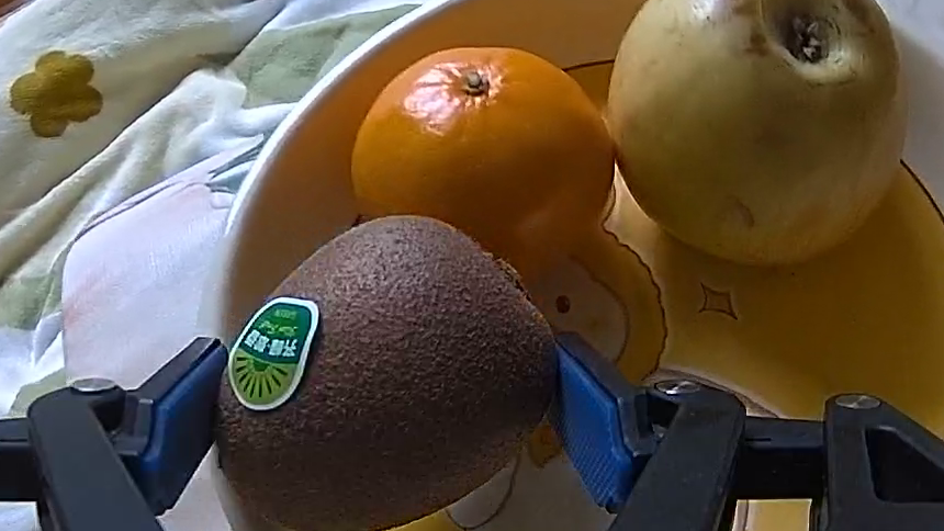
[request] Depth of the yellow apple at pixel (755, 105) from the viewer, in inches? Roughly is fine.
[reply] ~6 inches
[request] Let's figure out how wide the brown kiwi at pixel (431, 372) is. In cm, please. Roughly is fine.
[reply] ~6 centimetres
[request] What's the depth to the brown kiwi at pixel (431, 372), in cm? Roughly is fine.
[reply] ~12 centimetres
